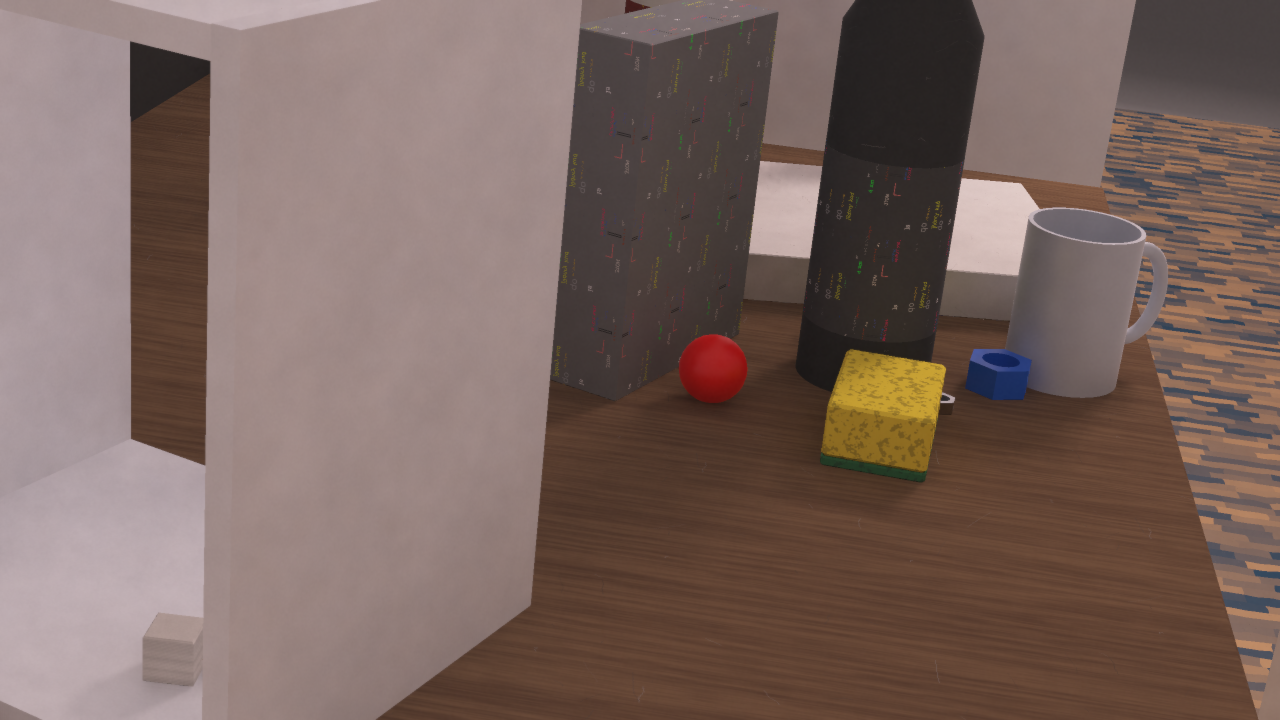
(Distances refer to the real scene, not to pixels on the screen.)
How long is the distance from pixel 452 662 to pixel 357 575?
11.1cm

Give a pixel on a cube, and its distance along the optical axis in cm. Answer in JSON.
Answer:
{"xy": [173, 650], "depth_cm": 81.6}

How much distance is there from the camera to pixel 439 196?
77.1 centimetres

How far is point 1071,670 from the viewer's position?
0.93 m

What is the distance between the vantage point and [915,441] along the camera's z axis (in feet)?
3.65

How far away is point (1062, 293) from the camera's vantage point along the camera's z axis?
4.090 ft

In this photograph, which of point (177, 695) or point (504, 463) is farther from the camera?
point (504, 463)

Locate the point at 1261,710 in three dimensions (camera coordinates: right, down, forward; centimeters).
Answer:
(62.6, 35.3, 193.3)

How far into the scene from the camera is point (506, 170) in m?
0.81

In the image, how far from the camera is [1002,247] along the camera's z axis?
4.734ft

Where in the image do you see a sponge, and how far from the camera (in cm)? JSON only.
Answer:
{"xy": [883, 415], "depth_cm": 111.1}

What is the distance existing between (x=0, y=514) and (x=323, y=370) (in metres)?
0.30

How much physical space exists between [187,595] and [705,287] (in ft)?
1.53

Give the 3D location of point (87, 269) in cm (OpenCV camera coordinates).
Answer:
(-28.2, -4.6, 98.0)

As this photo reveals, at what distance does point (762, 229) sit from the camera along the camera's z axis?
4.682ft

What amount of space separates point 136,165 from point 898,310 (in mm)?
670

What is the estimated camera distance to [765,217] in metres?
1.46

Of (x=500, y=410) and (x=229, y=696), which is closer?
(x=229, y=696)

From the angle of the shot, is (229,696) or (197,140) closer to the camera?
(229,696)
